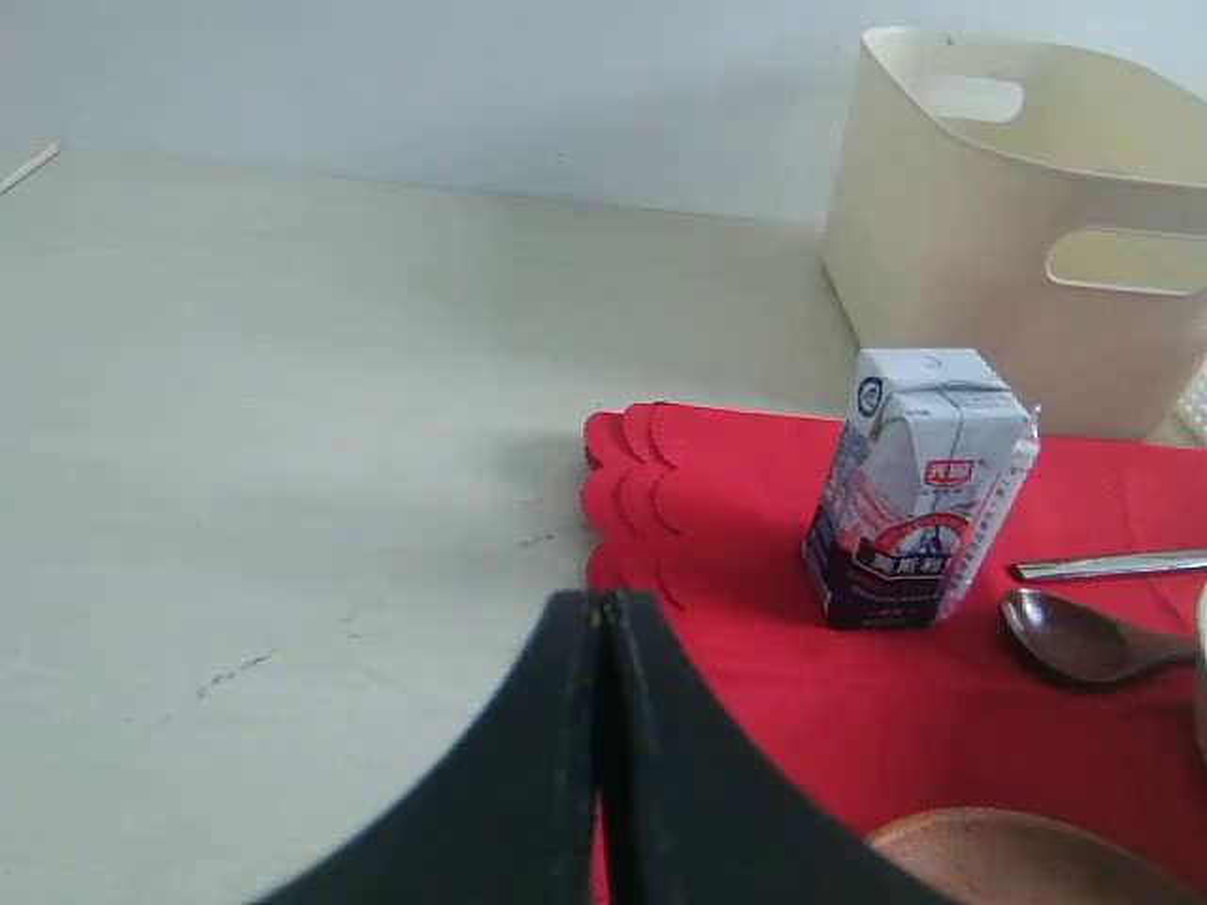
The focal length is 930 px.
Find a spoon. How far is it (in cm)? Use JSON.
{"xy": [1091, 649], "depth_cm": 34.8}
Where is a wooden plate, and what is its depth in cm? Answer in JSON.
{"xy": [987, 856], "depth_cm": 27.7}
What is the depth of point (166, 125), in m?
0.663
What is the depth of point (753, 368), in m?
0.515
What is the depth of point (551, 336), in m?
0.524
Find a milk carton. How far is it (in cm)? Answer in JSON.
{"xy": [932, 432], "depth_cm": 29.4}
